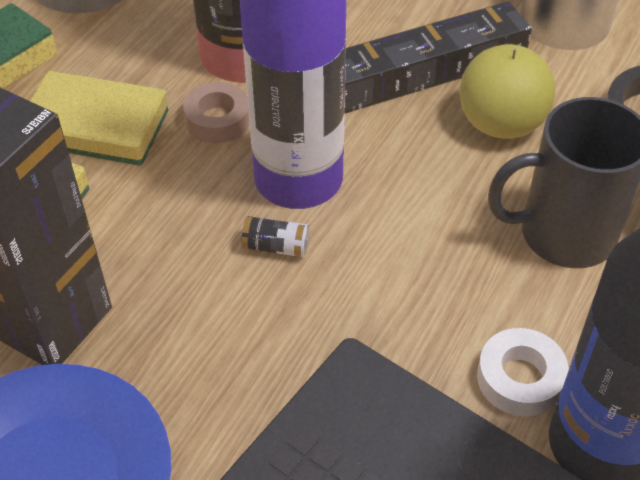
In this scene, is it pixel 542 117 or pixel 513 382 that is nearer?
pixel 513 382

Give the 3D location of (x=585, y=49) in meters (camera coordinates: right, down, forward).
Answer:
(0.252, -0.181, 0.969)

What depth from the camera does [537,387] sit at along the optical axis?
715mm

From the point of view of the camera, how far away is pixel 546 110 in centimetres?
85.7

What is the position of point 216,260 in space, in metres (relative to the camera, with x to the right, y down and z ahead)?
(-0.082, 0.016, 0.811)

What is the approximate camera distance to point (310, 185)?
0.824 metres

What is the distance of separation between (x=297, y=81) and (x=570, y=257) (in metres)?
0.254

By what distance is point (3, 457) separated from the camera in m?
0.699

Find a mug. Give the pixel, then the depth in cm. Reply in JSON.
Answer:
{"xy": [572, 193], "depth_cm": 74.2}

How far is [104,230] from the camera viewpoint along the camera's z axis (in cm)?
83.1

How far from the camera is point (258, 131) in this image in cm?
79.3

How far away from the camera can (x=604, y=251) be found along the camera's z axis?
795 mm

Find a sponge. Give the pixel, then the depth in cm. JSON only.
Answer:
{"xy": [104, 115], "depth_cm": 87.9}

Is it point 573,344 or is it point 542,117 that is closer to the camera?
point 573,344

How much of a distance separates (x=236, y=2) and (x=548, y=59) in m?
0.302

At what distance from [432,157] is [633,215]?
0.570 ft

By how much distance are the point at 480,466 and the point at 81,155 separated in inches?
17.10

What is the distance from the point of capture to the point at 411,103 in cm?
92.3

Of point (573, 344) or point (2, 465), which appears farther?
point (573, 344)
